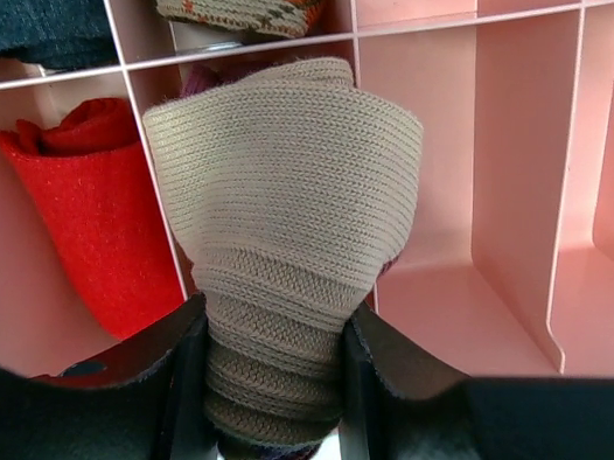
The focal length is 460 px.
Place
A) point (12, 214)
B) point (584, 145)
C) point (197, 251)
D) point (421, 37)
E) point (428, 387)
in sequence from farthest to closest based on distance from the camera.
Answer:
point (584, 145), point (421, 37), point (12, 214), point (197, 251), point (428, 387)

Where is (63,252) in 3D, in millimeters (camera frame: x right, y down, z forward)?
(-82, 8, 151)

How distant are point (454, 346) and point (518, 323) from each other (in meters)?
0.03

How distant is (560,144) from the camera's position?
0.440 ft

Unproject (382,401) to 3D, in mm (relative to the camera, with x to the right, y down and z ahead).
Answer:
(9, 22, 57)

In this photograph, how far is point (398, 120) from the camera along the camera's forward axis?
4.32 inches

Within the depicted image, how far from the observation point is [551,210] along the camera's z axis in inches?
5.69

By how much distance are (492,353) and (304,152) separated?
0.364ft

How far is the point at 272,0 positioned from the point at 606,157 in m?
0.17

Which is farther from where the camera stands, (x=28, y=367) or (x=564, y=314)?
(x=564, y=314)

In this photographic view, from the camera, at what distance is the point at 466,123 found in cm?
19.0

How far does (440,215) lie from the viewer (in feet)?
0.68

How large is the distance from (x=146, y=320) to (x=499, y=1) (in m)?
0.17

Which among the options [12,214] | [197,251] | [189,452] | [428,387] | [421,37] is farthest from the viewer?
[421,37]

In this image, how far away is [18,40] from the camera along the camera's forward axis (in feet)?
0.39

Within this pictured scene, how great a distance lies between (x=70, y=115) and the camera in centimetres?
15.2

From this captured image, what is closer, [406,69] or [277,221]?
[277,221]

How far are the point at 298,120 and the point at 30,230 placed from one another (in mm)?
110

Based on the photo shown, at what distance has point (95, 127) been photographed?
14.4 cm

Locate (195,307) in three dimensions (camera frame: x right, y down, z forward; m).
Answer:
(-0.027, 0.019, 0.111)

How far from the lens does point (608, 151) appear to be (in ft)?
0.65

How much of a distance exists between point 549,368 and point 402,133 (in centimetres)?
10.2

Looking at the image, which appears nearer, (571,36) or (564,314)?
(571,36)
